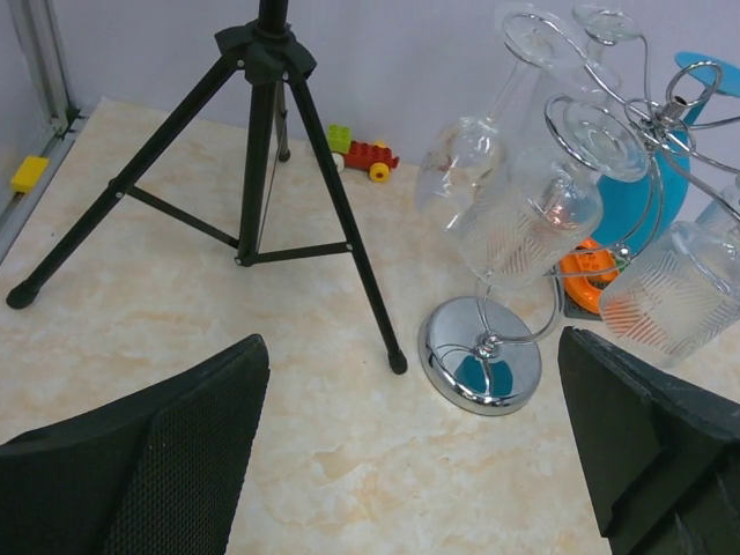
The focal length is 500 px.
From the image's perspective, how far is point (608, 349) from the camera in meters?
0.12

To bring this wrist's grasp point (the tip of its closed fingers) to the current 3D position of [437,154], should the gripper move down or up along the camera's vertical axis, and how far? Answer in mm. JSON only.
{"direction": "up", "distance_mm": 115}

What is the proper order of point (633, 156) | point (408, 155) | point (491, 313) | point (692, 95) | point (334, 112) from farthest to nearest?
point (408, 155) → point (334, 112) → point (491, 313) → point (692, 95) → point (633, 156)

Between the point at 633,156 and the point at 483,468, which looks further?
the point at 483,468

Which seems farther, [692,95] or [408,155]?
[408,155]

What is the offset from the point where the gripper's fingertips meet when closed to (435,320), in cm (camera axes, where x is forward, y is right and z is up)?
(41.0, 5.9, -2.9)

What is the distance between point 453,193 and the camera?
1.216 feet

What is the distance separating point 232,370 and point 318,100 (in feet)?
2.05

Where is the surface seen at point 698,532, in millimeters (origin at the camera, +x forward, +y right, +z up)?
(72, 51, -39)

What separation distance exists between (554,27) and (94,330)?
0.47 m

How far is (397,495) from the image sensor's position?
1.475 ft

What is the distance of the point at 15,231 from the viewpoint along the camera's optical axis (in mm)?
538

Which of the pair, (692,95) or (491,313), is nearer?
(692,95)

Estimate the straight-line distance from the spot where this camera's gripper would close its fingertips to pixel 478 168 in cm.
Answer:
24.3

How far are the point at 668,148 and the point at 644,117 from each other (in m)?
0.04

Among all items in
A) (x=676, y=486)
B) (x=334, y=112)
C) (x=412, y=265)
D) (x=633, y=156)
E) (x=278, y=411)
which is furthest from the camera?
(x=334, y=112)

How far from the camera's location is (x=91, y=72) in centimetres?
65.8

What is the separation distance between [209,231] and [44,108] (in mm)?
332

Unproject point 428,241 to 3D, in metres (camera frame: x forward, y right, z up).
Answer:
(0.666, 0.080, 0.049)

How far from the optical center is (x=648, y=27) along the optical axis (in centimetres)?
59.8

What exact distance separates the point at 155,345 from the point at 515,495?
37.2 centimetres

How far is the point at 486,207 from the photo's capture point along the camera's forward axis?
30.2cm

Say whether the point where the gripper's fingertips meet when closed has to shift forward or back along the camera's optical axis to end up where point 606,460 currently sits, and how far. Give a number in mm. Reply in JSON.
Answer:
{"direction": "back", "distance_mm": 40}

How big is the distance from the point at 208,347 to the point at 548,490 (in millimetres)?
364

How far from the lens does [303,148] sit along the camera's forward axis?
0.72m

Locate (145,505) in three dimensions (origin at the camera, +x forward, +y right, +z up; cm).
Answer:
(8.5, -3.6, -3.7)

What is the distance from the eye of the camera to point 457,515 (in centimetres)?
45.0
